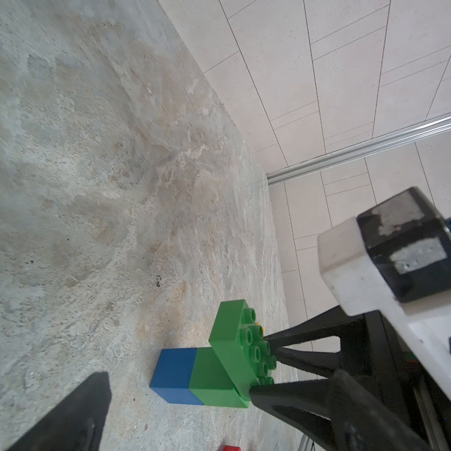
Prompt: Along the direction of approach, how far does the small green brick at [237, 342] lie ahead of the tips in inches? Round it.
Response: It's 2 inches.

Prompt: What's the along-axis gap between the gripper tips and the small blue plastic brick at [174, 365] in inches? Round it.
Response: 3 inches ahead.

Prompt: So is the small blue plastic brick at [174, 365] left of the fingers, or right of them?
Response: Looks like left.

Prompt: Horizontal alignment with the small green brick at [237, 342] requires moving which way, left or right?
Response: My answer: right.

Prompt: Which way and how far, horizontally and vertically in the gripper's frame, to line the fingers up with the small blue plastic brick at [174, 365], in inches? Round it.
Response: You'd move 1 inch to the left and 4 inches down.

